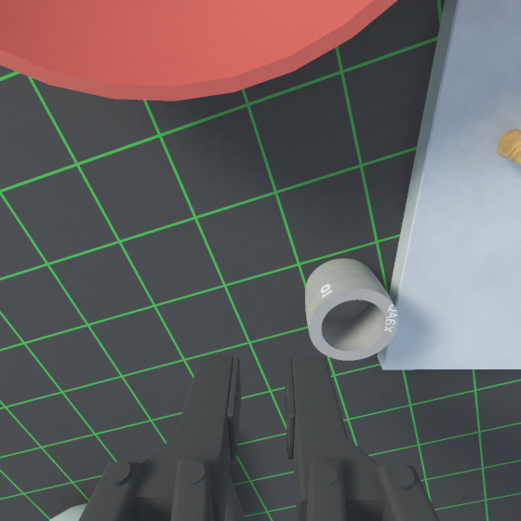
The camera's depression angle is 62 deg.
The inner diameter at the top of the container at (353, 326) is 2.2 cm.
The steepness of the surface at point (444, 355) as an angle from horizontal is 0 deg.
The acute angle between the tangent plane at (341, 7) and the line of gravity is 25 deg.
